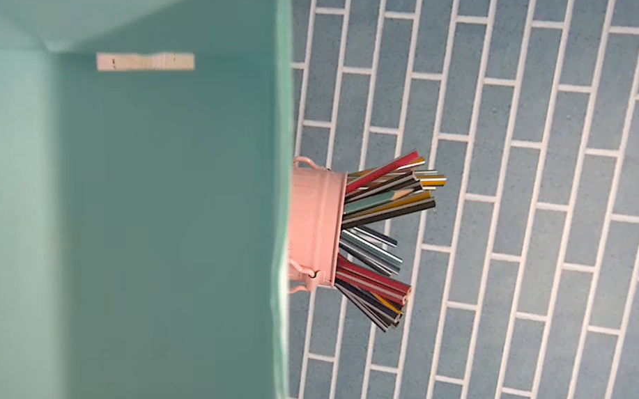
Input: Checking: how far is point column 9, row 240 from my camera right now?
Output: Approximately 10.8 centimeters.
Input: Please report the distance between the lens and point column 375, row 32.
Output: Approximately 60.4 centimeters.
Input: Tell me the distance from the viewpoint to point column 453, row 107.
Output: Approximately 59.9 centimeters.
